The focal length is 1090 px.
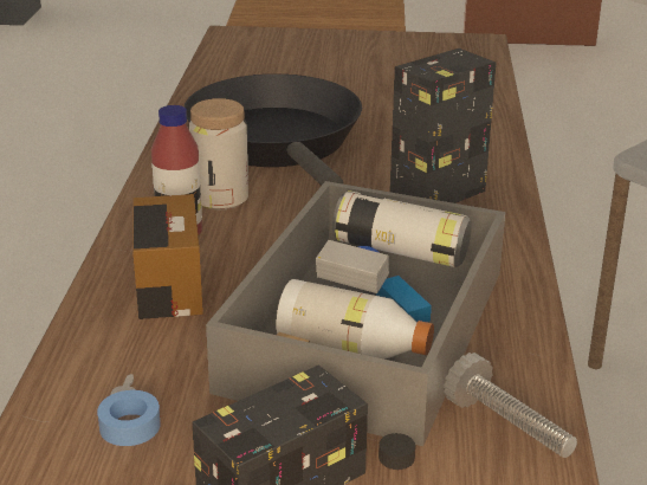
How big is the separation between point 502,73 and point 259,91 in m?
0.396

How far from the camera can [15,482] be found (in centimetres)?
88.9

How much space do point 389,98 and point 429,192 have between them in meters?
0.361

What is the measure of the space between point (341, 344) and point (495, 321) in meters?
0.177

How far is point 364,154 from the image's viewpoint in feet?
4.704

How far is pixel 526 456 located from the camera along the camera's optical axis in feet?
3.022

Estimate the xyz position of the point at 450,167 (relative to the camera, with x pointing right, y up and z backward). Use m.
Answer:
(0.149, 0.088, -1.281)

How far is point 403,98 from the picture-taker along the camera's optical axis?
1249 millimetres

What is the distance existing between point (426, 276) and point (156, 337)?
0.966ft

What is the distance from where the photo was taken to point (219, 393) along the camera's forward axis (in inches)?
38.81

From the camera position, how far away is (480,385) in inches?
37.55

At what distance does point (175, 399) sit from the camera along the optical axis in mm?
983

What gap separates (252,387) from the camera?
0.968 m

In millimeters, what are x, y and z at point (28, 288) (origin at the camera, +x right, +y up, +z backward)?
(-664, -103, -2458)

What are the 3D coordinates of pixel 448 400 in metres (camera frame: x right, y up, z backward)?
(0.112, -0.141, -0.985)

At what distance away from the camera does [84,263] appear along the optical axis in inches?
46.76
